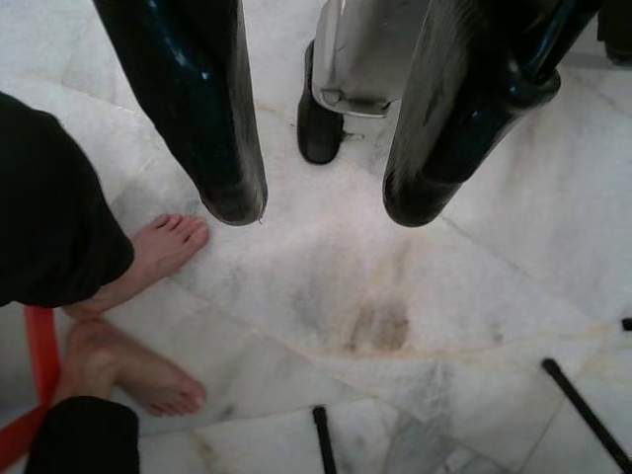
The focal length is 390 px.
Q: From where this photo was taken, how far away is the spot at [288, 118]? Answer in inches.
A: 24.4in
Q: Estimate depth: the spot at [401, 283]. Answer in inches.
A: 26.1in
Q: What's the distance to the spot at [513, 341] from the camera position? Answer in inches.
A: 27.0in
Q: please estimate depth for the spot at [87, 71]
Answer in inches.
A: 23.8in
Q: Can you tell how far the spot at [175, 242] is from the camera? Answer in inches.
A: 23.8in
